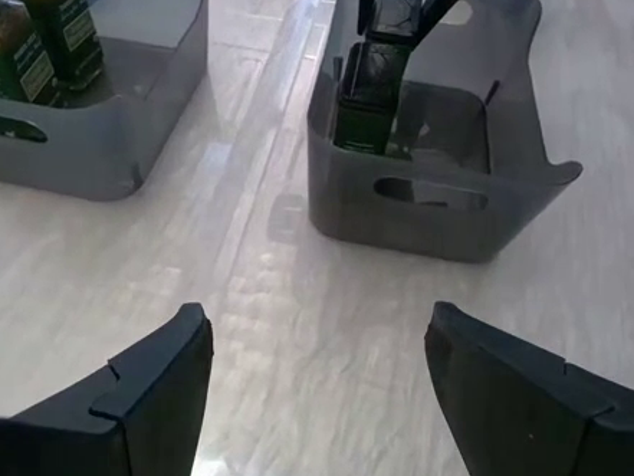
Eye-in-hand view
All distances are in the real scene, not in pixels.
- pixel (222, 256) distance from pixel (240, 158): 8.6 centimetres
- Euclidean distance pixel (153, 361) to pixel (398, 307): 21.8 centimetres
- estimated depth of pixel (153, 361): 7.2 centimetres
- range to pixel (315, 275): 28.3 centimetres
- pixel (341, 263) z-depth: 29.0 centimetres
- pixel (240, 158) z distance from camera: 33.5 centimetres
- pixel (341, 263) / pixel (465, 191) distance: 8.6 centimetres
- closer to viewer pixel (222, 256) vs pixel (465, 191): pixel (465, 191)
